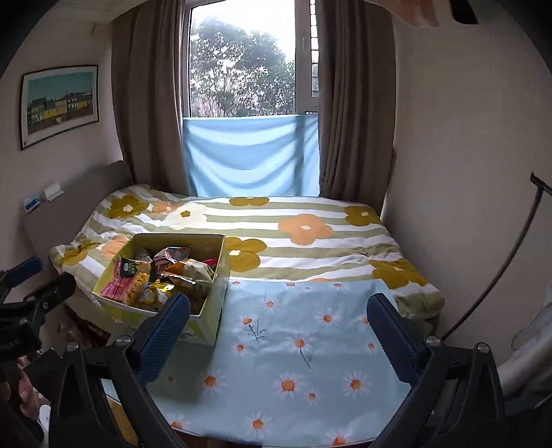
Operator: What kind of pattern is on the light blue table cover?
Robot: Scattered flowers with orange centres
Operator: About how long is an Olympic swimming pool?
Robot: 50 metres
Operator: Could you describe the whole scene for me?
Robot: A bedroom with a tall window and dark curtains is seen past two dark gripper fingers. A bed with patterned bedding stands beneath the window, and a framed picture hangs on the left wall. In front of the bed is a table with a light blue cover, with an open container full of colourful packets at its left side.
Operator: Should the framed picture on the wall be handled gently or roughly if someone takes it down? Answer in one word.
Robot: Gently
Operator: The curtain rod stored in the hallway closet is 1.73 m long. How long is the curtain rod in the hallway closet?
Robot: The curtain rod in the hallway closet is 1.73 m long.
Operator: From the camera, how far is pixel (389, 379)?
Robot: 12.2 inches
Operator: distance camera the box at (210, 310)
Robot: 14.8 inches
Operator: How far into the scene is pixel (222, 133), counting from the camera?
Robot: 57.8 inches
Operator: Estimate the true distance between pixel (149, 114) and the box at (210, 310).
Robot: 66.6 inches
